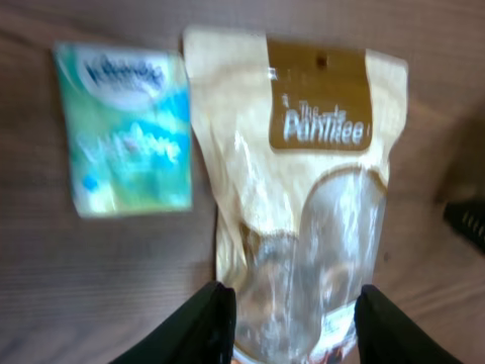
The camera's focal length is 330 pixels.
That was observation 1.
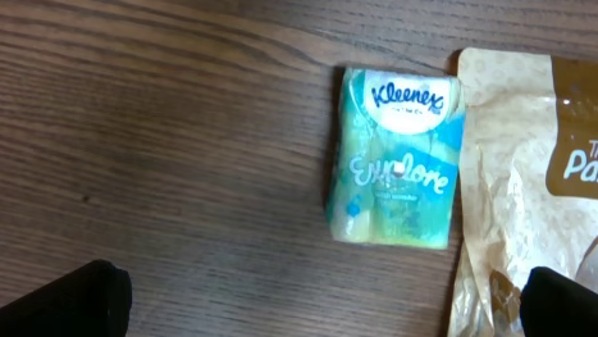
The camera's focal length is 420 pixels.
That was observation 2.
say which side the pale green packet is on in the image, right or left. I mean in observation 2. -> right
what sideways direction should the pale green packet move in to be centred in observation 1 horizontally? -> right
